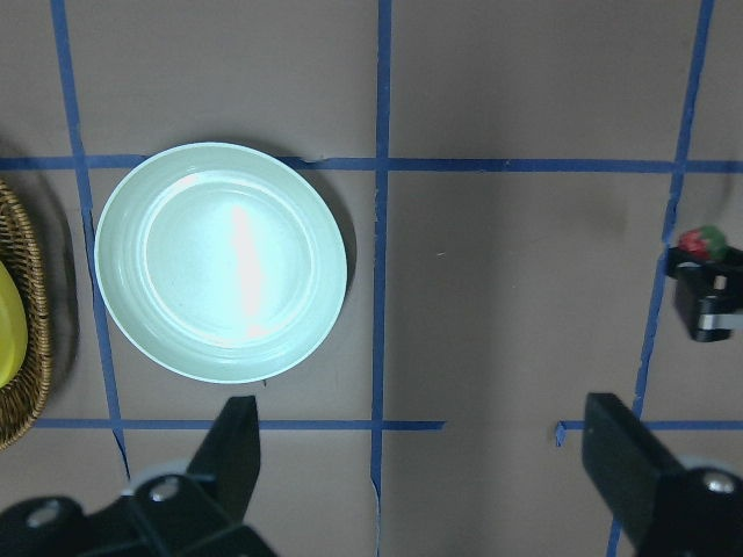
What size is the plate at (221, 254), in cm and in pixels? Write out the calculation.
Actual span: about 19.7 cm
Edge pixels: (95, 262), (345, 262)
Apparent span = 345 - 95 = 250 px
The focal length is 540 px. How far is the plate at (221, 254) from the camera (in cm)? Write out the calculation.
Depth = focal length * actual span / apparent span = 540 * 19.7 / 250 = 42.6 cm
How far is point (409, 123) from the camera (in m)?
0.423
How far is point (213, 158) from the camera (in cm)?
41.4
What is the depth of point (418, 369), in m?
0.485
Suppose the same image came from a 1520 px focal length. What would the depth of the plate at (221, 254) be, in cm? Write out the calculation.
Depth = focal length * actual span / apparent span = 1520 * 19.7 / 250 = 119.8 cm
